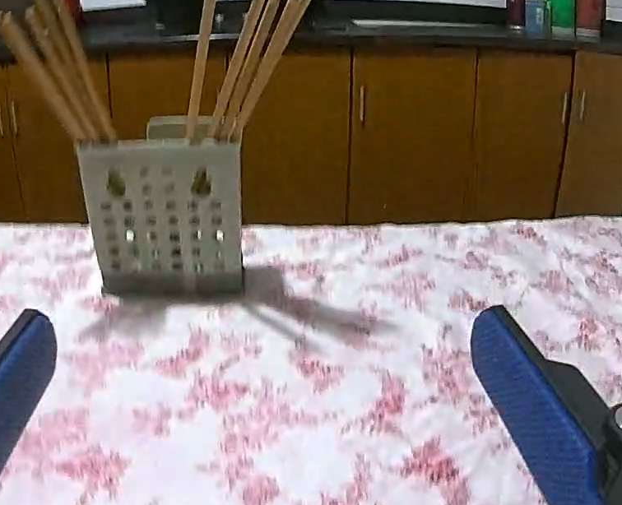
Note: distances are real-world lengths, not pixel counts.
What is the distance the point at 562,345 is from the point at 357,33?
4.329 ft

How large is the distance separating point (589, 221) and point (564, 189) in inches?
50.77

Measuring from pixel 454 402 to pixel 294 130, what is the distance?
1.329m

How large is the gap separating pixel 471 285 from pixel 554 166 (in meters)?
1.460

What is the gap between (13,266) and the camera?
46.1 centimetres

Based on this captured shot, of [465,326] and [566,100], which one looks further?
[566,100]

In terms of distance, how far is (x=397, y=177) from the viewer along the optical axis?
1.662m

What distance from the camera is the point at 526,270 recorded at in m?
0.496

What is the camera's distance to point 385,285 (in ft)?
1.551

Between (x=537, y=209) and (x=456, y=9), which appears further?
(x=456, y=9)

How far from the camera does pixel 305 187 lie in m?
1.655

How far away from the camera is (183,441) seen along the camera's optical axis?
0.976 feet

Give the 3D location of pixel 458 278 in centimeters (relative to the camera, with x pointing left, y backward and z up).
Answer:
(-14.5, -48.5, -2.8)

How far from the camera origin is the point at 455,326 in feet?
1.358

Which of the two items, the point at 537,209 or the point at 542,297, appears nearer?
the point at 542,297

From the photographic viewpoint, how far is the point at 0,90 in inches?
54.98

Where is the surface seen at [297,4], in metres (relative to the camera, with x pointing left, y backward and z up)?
(0.007, -0.302, 0.161)

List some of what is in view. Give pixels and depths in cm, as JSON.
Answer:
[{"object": "table", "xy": [598, 338], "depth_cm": 38.4}, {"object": "pale perforated utensil holder", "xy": [166, 219], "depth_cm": 40.4}]
